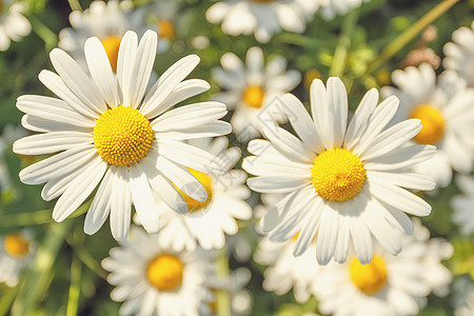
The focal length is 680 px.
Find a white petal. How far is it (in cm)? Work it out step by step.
Position in the image: (51, 142)
Edges: (13, 147), (91, 137)
Span in pixels = sqrt((91 - 13)**2 + (147 - 137)**2) = 79 px
True span ~ 1.8 cm
Depth = focal length * true span / span in pixels = 680 * 1.8 / 79 = 15.5 cm
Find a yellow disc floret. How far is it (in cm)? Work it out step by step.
Position in the image: (122, 136)
Edges: (117, 106), (127, 165)
Span in pixels = sqrt((127 - 117)**2 + (165 - 106)**2) = 60 px
True span ~ 1.4 cm
Depth = focal length * true span / span in pixels = 680 * 1.4 / 60 = 15.9 cm
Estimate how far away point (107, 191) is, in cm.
16.0
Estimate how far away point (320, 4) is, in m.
0.212
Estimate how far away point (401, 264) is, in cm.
22.3
